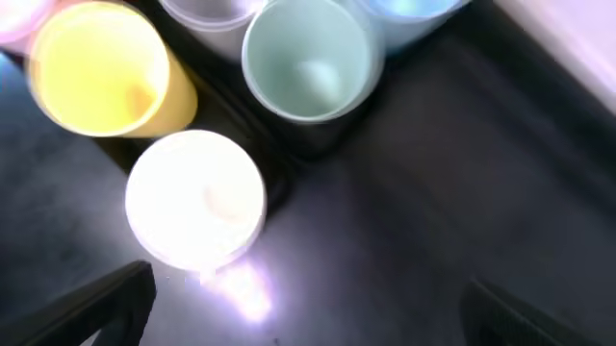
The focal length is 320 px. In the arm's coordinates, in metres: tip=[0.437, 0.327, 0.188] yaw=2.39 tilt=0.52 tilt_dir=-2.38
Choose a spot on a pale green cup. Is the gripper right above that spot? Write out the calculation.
Pale green cup: at (311, 49)
Going straight down, the gripper lands at: (301, 214)
Error right in the image ≈ 0.003 m
Error up in the image ≈ 0.134 m
Image right, in the arm's axes = (cos(yaw), sin(yaw)) = (cos(2.39), sin(2.39)) = (-0.731, 0.683)
Image up, in the arm's axes = (-sin(yaw), cos(yaw)) = (-0.683, -0.731)
Move = error right * image right + error up * image up = 0.003 * (-0.731, 0.683) + 0.134 * (-0.683, -0.731) = (-0.094, -0.096) m
New position = tip + move = (0.437, 0.327) + (-0.094, -0.096) = (0.343, 0.231) m
Distance to move = sqrt((-0.094)^2 + (-0.096)^2) = 0.134 m
Lined up (within 0.02 m)? 0.134 >= 0.02, so no
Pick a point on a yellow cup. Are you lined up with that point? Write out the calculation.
Yellow cup: at (112, 86)
Going straight down, the gripper lands at: (301, 214)
Error right in the image ≈ -0.145 m
Error up in the image ≈ 0.095 m
Image right, in the arm's axes = (cos(yaw), sin(yaw)) = (cos(2.39), sin(2.39)) = (-0.731, 0.683)
Image up, in the arm's axes = (-sin(yaw), cos(yaw)) = (-0.683, -0.731)
Move = error right * image right + error up * image up = -0.145 * (-0.731, 0.683) + 0.095 * (-0.683, -0.731) = (0.041, -0.168) m
New position = tip + move = (0.437, 0.327) + (0.041, -0.168) = (0.478, 0.159) m
Distance to move = sqrt(0.041^2 + (-0.168)^2) = 0.173 m
Lined up (within 0.02 m)? 0.173 >= 0.02, so no
